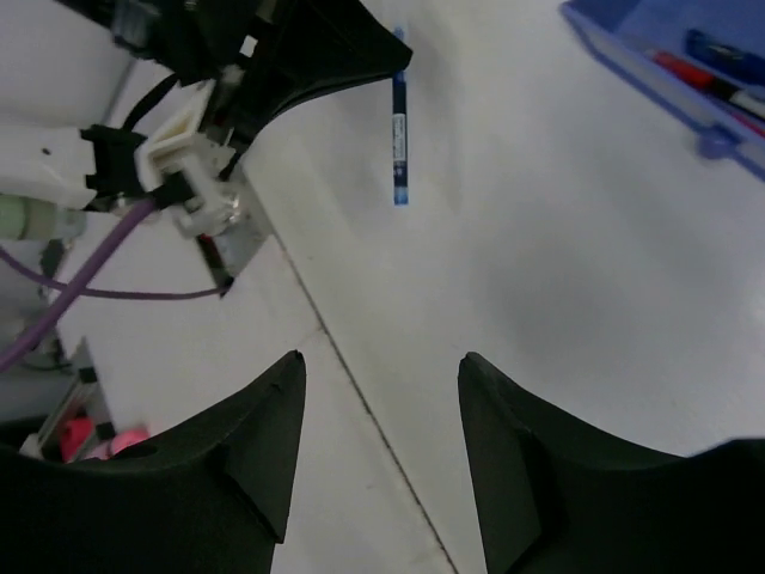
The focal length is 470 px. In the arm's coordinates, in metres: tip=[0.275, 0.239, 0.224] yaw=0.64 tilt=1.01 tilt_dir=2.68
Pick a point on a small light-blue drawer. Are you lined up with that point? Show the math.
Small light-blue drawer: at (665, 44)
Spot straight below the gripper: (577, 321)
Offset right in the image ~ 0.059 m
Offset up in the image ~ 0.181 m
Image right, in the arm's axes = (cos(yaw), sin(yaw)) = (cos(0.64), sin(0.64)) = (0.802, 0.597)
Image up, in the arm's axes = (-sin(yaw), cos(yaw)) = (-0.597, 0.802)
Move = offset right * image right + offset up * image up = 0.059 * (0.802, 0.597) + 0.181 * (-0.597, 0.802) = (-0.061, 0.180) m
Goal = tip + move = (0.275, 0.239) + (-0.061, 0.180) = (0.214, 0.419) m
Distance to move = sqrt((-0.061)**2 + 0.180**2) = 0.190 m
Lined up (within 0.02 m)? 0.190 >= 0.02, so no
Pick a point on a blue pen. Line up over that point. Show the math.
Blue pen: at (399, 80)
Spot straight below the gripper: (577, 321)
Offset right in the image ~ -0.087 m
Offset up in the image ~ 0.162 m
Image right, in the arm's axes = (cos(yaw), sin(yaw)) = (cos(0.64), sin(0.64)) = (0.802, 0.597)
Image up, in the arm's axes = (-sin(yaw), cos(yaw)) = (-0.597, 0.802)
Move = offset right * image right + offset up * image up = -0.087 * (0.802, 0.597) + 0.162 * (-0.597, 0.802) = (-0.166, 0.078) m
Goal = tip + move = (0.275, 0.239) + (-0.166, 0.078) = (0.109, 0.317) m
Distance to move = sqrt((-0.166)**2 + 0.078**2) = 0.183 m
Lined up to begin with (within 0.02 m)? 0.183 >= 0.02, so no
